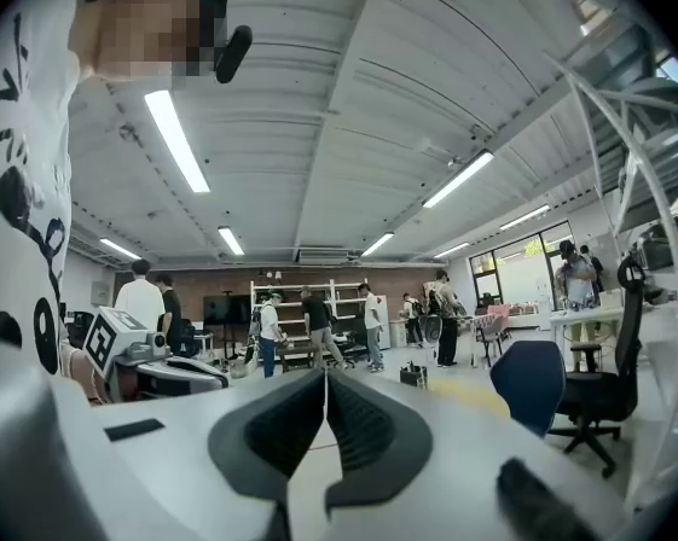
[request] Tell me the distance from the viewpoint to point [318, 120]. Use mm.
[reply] About 1530 millimetres
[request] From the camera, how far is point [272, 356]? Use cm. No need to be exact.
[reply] About 245 centimetres
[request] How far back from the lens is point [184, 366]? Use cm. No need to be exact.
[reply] About 17 centimetres
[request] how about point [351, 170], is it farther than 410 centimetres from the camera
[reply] No
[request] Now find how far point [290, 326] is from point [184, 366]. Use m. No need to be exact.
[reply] About 4.77 metres
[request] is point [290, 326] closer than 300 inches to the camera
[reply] Yes
